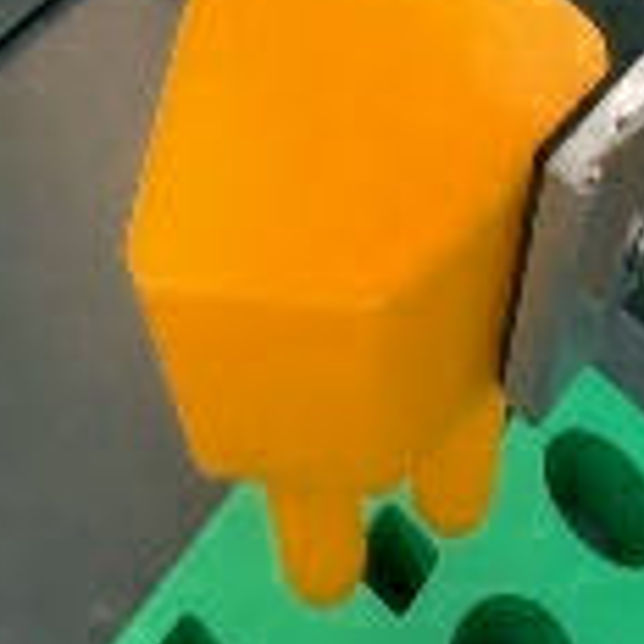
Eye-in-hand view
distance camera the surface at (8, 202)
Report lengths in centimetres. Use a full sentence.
The surface at (8, 202) is at a depth of 45.9 cm.
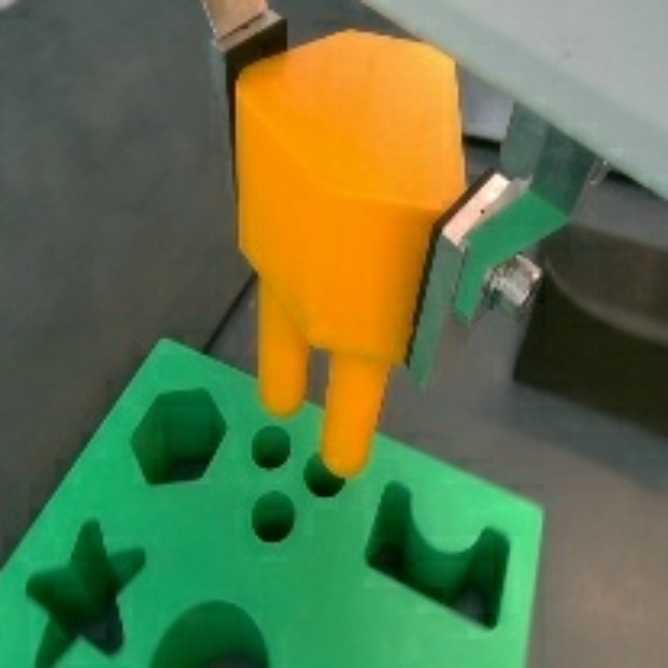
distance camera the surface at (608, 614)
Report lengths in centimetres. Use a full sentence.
The surface at (608, 614) is at a depth of 27.1 cm.
